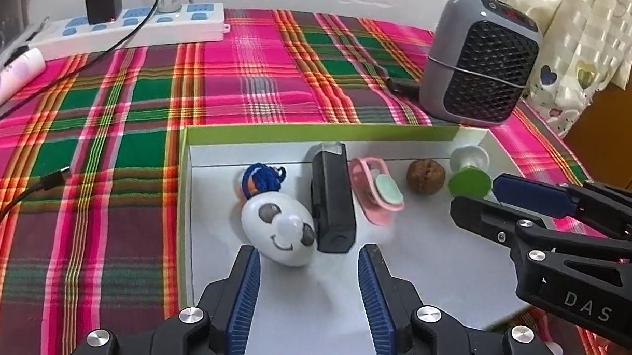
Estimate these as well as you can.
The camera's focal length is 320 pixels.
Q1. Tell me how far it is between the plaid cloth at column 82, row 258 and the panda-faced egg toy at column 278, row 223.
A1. around 11.6 centimetres

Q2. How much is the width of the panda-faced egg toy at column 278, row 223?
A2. around 4.2 centimetres

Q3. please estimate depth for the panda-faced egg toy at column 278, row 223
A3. around 15.6 centimetres

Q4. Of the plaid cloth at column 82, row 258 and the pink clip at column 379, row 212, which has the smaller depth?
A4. the plaid cloth

